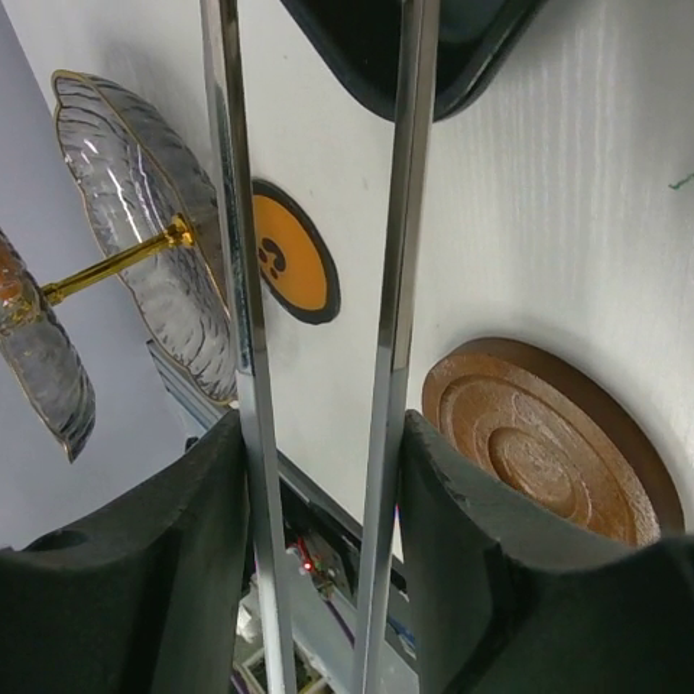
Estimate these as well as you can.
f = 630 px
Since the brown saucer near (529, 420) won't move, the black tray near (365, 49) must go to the right in the image to meet it.
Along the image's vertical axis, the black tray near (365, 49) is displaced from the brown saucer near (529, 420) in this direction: up.
